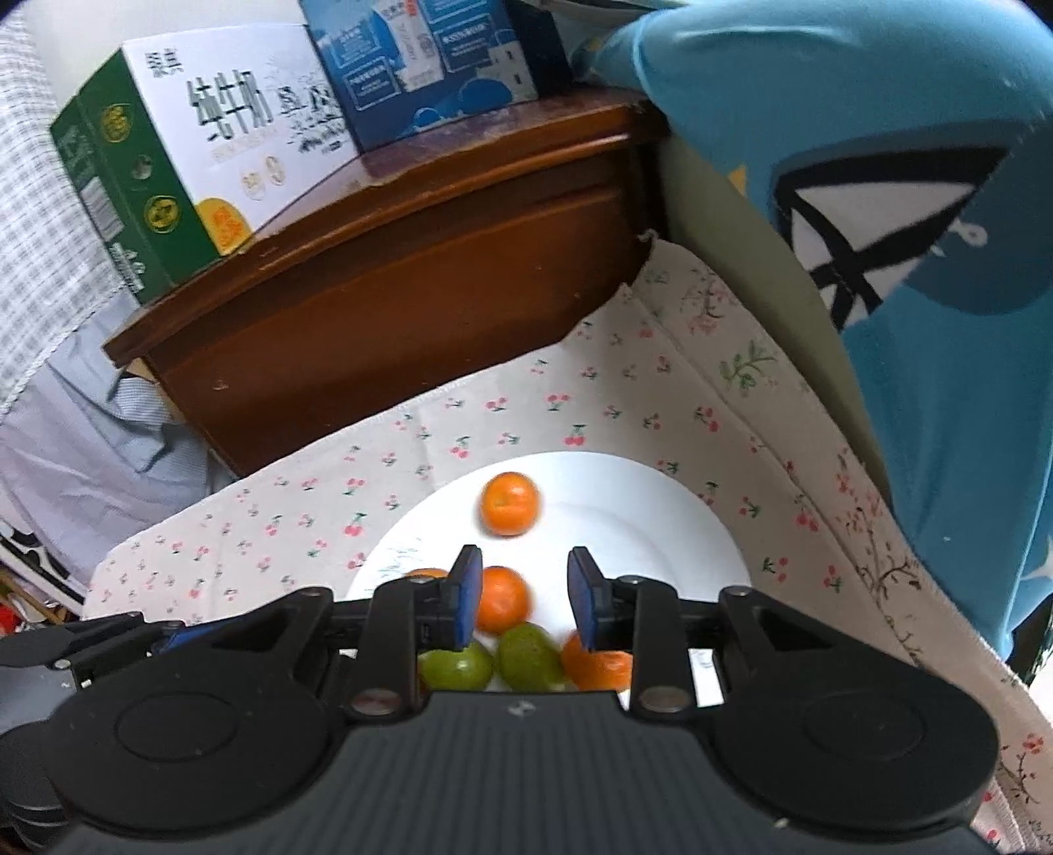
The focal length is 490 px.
For a 1.3 cm opening, is the tomato at <510, 503> narrow enough?
[A] Yes
[B] No
Answer: B
Which is the more faraway one, the tomato at <510, 503> or the green fruit at <528, 654>?
[A] the tomato
[B] the green fruit
Answer: A
depth from camera for the white plate
[A] 46.4 cm
[B] 24.0 cm
[C] 12.4 cm
[D] 89.8 cm
Answer: B
What is the direct line distance between the white plate at <642, 523> and the tomato at <510, 503>?
[A] 6.8 cm
[B] 12.9 cm
Answer: A
